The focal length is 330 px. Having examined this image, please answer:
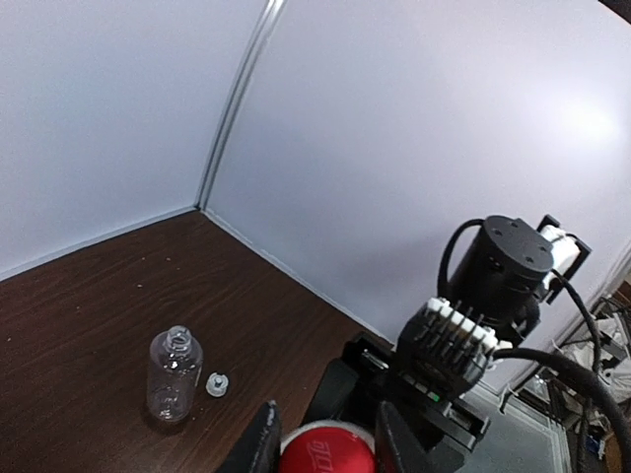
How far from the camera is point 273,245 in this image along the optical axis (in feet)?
2.94

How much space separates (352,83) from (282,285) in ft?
1.64

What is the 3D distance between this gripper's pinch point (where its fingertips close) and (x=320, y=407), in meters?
0.08

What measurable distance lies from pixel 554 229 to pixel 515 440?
565 millimetres

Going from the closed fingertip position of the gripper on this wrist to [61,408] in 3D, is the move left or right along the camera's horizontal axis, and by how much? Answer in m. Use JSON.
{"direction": "left", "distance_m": 0.366}

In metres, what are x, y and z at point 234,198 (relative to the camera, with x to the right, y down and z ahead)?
(-0.254, -0.134, 0.907)

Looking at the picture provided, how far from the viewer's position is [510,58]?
20.98 inches

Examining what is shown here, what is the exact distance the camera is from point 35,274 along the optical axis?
18.25 inches

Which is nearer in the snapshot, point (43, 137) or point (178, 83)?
point (43, 137)

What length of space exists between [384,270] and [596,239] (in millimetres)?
509

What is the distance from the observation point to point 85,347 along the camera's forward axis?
0.42 metres

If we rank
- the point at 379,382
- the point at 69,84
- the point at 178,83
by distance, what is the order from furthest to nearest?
the point at 178,83 → the point at 69,84 → the point at 379,382

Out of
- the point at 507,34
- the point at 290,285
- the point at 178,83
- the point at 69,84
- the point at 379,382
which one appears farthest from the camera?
the point at 290,285

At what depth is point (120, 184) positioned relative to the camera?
63.0 cm

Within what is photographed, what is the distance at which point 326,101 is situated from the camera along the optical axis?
2.373 feet

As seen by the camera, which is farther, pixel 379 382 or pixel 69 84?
pixel 69 84

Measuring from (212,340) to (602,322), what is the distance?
85.0 centimetres

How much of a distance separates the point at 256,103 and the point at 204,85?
0.15 meters

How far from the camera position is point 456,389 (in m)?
0.12

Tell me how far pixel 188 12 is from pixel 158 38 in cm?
8.8

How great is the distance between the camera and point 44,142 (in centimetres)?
41.0

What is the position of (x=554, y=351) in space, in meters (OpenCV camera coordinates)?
(0.555, 0.254, 0.641)

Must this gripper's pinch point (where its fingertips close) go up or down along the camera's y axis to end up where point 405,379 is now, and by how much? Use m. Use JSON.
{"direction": "down", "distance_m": 0.023}

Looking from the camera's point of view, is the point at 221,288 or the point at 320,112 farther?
the point at 320,112

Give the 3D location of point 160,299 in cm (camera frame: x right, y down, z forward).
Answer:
(-31.6, 10.2, 58.2)

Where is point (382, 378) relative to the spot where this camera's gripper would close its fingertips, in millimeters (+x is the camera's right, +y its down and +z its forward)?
(31, 22, 81)

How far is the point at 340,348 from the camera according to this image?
0.69 metres
